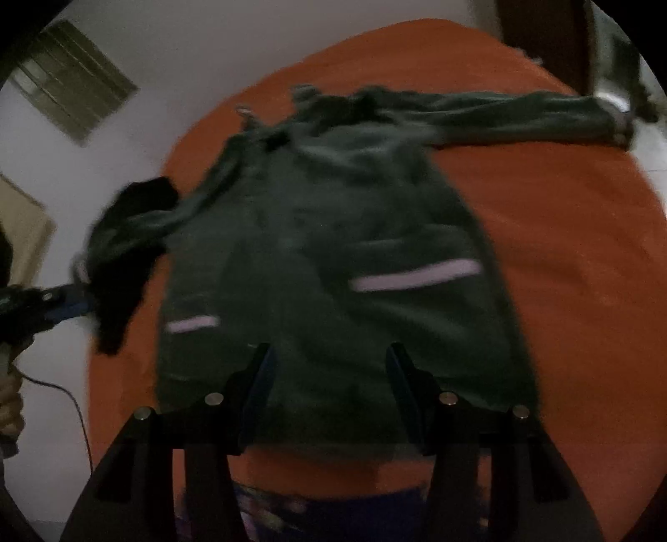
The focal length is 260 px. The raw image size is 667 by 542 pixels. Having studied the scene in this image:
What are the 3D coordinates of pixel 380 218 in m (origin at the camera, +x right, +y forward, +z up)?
(0.053, 0.286, 0.067)

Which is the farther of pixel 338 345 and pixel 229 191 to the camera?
pixel 229 191

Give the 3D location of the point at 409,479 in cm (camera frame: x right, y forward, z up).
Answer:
(6.7, 17.0, -18.1)

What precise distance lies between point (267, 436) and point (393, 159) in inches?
14.64

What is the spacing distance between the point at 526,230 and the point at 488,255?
6.4 centimetres

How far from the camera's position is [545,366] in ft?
0.54

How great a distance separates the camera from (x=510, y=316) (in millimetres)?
195

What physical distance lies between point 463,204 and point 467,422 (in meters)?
0.25

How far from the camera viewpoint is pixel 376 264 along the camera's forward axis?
0.867ft

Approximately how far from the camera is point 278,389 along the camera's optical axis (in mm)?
248

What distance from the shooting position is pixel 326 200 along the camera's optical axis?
1.075ft

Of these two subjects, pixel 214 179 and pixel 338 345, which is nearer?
pixel 338 345

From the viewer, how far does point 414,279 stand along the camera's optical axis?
241 mm

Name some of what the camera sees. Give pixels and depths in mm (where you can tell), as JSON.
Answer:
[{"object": "dark green fleece jacket", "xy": [333, 271], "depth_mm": 281}, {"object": "black garment", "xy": [130, 259], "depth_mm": 451}, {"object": "orange bed", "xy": [584, 271]}]

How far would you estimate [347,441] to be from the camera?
0.673 feet

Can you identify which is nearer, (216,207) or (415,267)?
(415,267)

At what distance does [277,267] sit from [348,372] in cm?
15.8

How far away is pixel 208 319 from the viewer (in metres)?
0.32
